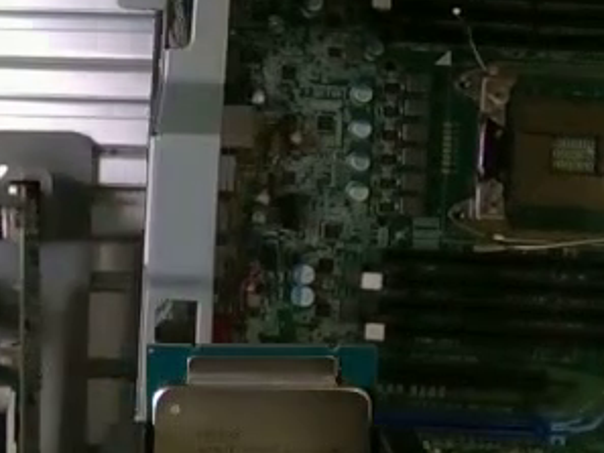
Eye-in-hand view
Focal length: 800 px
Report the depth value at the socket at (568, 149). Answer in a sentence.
It's about 36.0 centimetres away.
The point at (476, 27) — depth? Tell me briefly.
Approximately 35.5 centimetres.
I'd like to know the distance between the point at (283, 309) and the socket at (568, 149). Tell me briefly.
Estimated: 14.0 centimetres.
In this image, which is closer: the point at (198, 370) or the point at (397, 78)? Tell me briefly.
Going with the point at (198, 370).
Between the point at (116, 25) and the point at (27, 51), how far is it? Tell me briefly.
4.3 centimetres
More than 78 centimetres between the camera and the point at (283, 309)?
no
